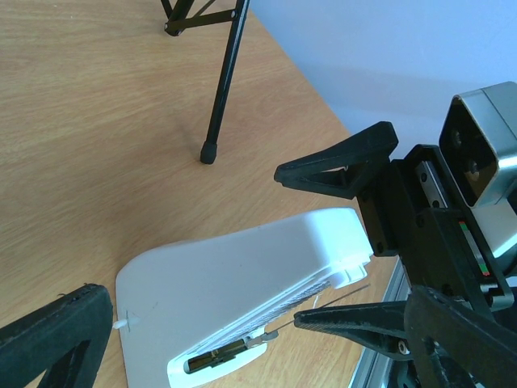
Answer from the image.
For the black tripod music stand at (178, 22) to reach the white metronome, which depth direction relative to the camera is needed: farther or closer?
Closer
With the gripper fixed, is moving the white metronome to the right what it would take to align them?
Yes
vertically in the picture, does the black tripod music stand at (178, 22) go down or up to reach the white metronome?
Down
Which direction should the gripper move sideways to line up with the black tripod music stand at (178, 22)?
Left
